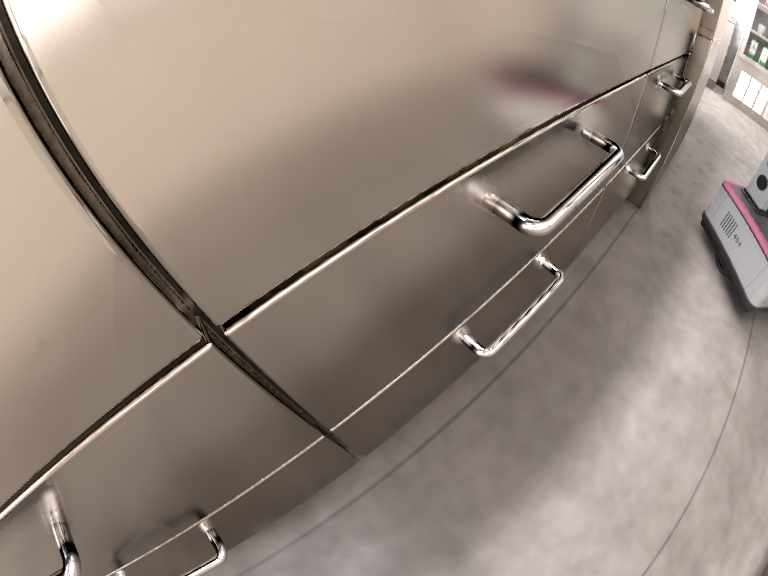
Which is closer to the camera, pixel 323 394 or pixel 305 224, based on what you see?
pixel 305 224

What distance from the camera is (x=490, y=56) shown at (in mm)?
133

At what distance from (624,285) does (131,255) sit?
3.433 feet

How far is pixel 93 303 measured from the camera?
0.279ft

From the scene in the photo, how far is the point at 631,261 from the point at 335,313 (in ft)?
3.358

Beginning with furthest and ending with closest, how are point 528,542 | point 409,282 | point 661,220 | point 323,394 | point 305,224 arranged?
point 661,220 → point 528,542 → point 323,394 → point 409,282 → point 305,224

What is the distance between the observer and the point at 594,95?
237 mm

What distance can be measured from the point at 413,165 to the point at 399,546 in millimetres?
668

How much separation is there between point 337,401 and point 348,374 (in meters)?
0.039

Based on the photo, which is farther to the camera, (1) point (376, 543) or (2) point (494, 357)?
(2) point (494, 357)

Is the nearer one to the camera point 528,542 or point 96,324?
point 96,324

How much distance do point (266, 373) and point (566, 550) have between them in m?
0.707

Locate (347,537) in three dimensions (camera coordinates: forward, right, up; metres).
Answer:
(0.545, -0.071, -0.485)

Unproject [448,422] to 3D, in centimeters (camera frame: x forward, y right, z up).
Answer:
(66.7, 13.3, -27.8)

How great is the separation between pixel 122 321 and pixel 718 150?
252.0 cm

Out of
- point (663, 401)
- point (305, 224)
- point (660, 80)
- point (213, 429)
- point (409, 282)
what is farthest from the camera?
point (663, 401)

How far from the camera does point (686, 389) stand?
2.023ft

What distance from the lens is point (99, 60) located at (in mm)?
48

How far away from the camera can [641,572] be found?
1.321 feet

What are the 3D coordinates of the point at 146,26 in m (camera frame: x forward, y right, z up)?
(0.051, -0.057, 0.062)

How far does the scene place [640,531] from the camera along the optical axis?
0.460 metres

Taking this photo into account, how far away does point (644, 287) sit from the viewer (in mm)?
798

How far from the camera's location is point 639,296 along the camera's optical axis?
2.572ft
